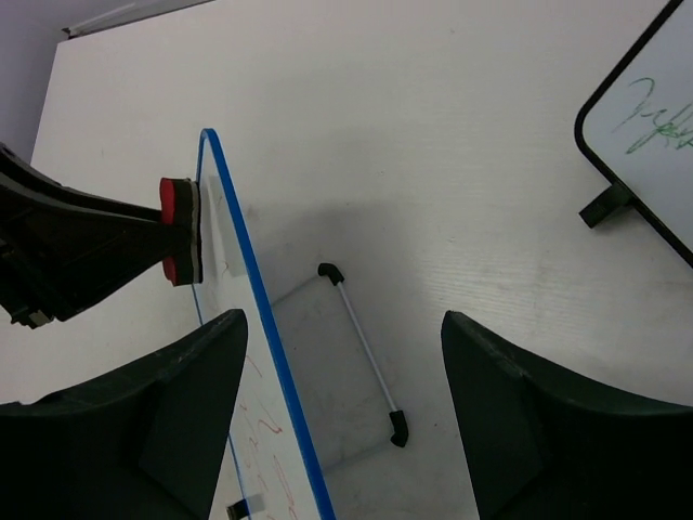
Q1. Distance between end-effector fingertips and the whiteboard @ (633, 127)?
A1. about 0.208 m

